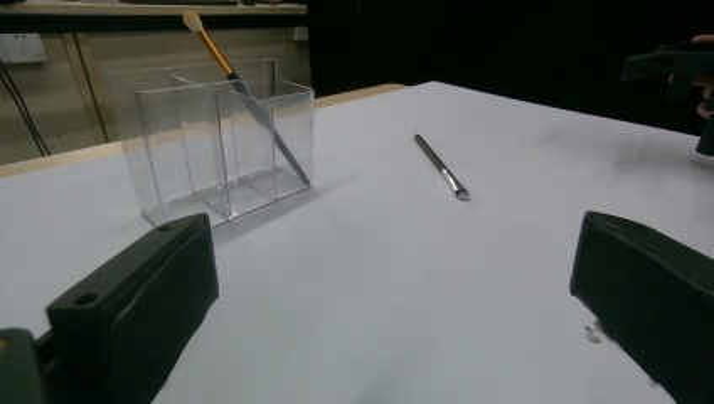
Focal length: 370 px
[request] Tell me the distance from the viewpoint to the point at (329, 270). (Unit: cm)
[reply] 23.2 cm
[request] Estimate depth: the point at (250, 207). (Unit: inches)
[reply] 11.0 in
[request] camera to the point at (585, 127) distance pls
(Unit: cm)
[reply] 53.6 cm
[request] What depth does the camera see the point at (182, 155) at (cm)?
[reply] 22.4 cm
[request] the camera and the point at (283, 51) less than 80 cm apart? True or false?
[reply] false
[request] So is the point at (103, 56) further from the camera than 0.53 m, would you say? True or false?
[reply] true
